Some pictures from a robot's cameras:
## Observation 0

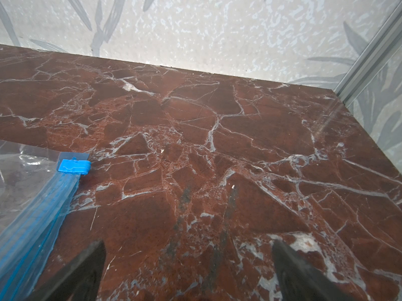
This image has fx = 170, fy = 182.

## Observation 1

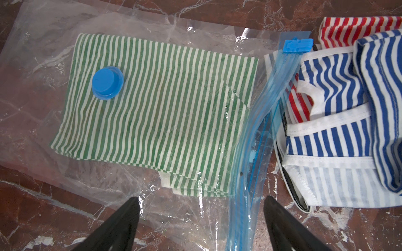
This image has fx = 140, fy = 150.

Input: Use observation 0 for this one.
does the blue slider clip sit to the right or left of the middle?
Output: left
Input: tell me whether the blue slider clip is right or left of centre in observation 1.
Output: right
